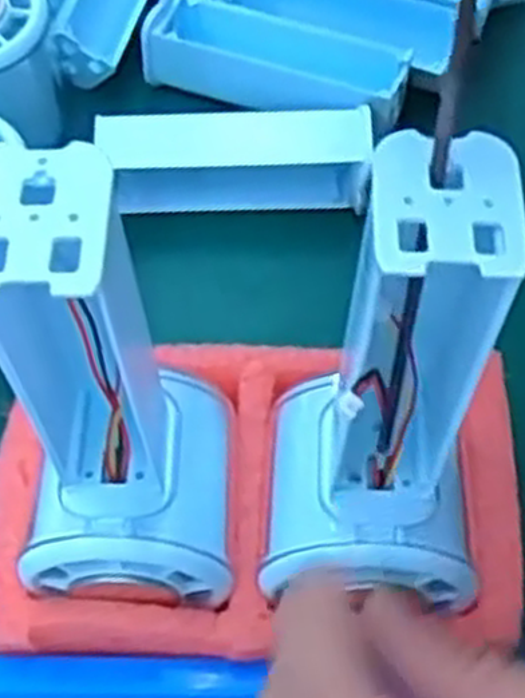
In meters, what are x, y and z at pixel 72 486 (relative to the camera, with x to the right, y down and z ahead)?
(-0.048, 0.034, 0.250)

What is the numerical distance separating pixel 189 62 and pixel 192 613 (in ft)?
0.757

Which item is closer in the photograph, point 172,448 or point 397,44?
point 172,448

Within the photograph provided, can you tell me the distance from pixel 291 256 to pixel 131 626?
0.573 feet

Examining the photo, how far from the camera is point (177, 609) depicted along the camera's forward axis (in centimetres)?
26.3

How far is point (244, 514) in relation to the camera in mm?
275

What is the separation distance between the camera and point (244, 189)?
37.8 centimetres

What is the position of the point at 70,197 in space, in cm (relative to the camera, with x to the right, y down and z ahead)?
(-3.3, -2.6, 17.7)

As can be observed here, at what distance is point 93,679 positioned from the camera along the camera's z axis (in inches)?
10.61

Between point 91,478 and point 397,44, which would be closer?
point 91,478

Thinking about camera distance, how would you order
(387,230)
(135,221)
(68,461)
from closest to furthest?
(387,230) < (68,461) < (135,221)

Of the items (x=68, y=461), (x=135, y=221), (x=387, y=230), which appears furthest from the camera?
(x=135, y=221)

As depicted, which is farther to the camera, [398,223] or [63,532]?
[63,532]

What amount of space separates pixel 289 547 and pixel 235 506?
2.8 centimetres

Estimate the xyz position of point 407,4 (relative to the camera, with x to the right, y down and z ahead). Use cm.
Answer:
(5.5, -13.1, 40.5)

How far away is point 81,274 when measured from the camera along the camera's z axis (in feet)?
0.554

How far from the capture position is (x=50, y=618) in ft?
0.849

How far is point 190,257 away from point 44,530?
0.538 ft

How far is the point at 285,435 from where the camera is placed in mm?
277

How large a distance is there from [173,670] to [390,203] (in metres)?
0.155

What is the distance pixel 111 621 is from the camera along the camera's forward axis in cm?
26.1

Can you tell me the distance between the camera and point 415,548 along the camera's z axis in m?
0.246

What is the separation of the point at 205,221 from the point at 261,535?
0.154 metres
